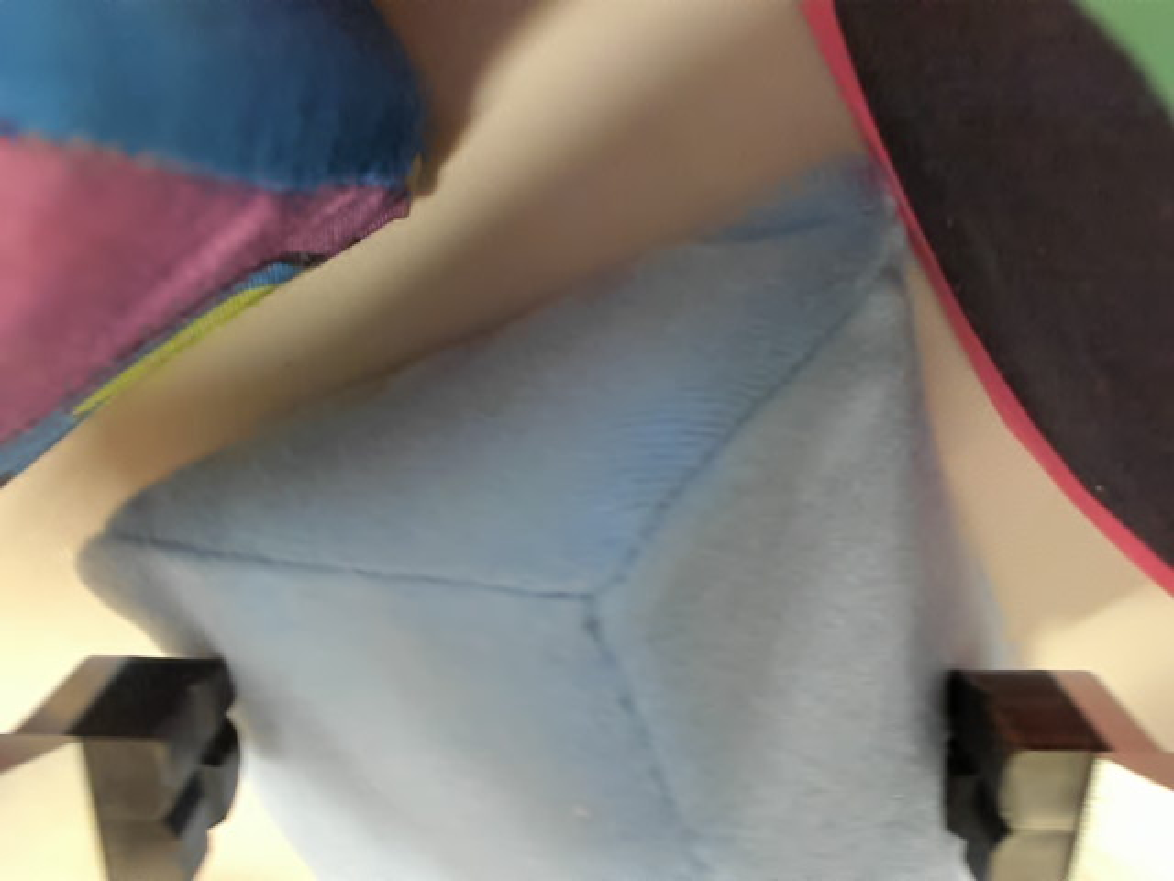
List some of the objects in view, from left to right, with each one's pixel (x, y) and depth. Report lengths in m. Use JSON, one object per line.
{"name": "blue and pink cloth", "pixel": [166, 166], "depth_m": 0.046}
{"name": "black fabric with red trim", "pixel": [1033, 158], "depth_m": 0.060}

